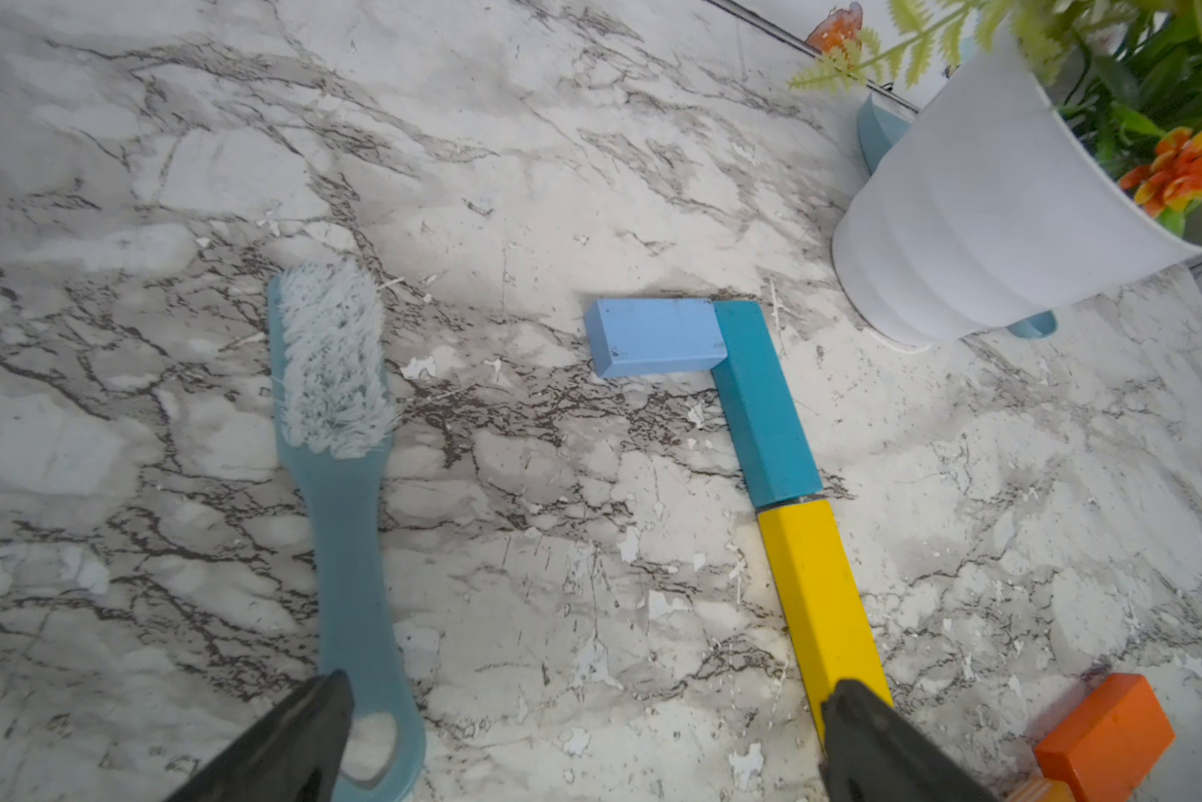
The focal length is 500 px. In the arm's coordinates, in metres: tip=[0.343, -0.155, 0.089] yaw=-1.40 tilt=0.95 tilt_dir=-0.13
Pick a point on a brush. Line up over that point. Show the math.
Brush: at (337, 416)
Where the gripper would land: (486, 681)
Offset right in the picture ~ -0.057 m
Offset up in the picture ~ 0.072 m
Picture right, in the arm's axes = (cos(yaw), sin(yaw)) = (cos(-1.40), sin(-1.40)) = (0.170, -0.985)
Picture up, in the arm's axes = (-sin(yaw), cos(yaw)) = (0.985, 0.170)
Move = offset right * picture right + offset up * picture up = -0.057 * (0.170, -0.985) + 0.072 * (0.985, 0.170) = (0.061, 0.068) m
Goal = tip + move = (0.343, -0.155) + (0.061, 0.068) = (0.404, -0.087) m
Distance to move = sqrt(0.061**2 + 0.068**2) = 0.091 m
Lined up to begin with (within 0.02 m)? 0.091 >= 0.02, so no
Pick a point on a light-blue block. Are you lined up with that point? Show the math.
Light-blue block: at (649, 335)
Where the gripper would land: (486, 681)
Offset right in the picture ~ 0.058 m
Offset up in the picture ~ 0.123 m
Picture right, in the arm's axes = (cos(yaw), sin(yaw)) = (cos(-1.40), sin(-1.40)) = (0.170, -0.985)
Picture up, in the arm's axes = (-sin(yaw), cos(yaw)) = (0.985, 0.170)
Move = offset right * picture right + offset up * picture up = 0.058 * (0.170, -0.985) + 0.123 * (0.985, 0.170) = (0.131, -0.036) m
Goal = tip + move = (0.343, -0.155) + (0.131, -0.036) = (0.474, -0.191) m
Distance to move = sqrt(0.131**2 + (-0.036)**2) = 0.136 m
Lined up (within 0.02 m)? 0.136 >= 0.02, so no
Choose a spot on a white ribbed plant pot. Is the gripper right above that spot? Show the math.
White ribbed plant pot: at (986, 230)
Where the gripper would land: (486, 681)
Offset right in the picture ~ 0.192 m
Offset up in the picture ~ 0.166 m
Picture right, in the arm's axes = (cos(yaw), sin(yaw)) = (cos(-1.40), sin(-1.40)) = (0.170, -0.985)
Picture up, in the arm's axes = (-sin(yaw), cos(yaw)) = (0.985, 0.170)
Move = offset right * picture right + offset up * picture up = 0.192 * (0.170, -0.985) + 0.166 * (0.985, 0.170) = (0.196, -0.161) m
Goal = tip + move = (0.343, -0.155) + (0.196, -0.161) = (0.539, -0.316) m
Distance to move = sqrt(0.196**2 + (-0.161)**2) = 0.254 m
Lined up (within 0.02 m)? 0.254 >= 0.02, so no
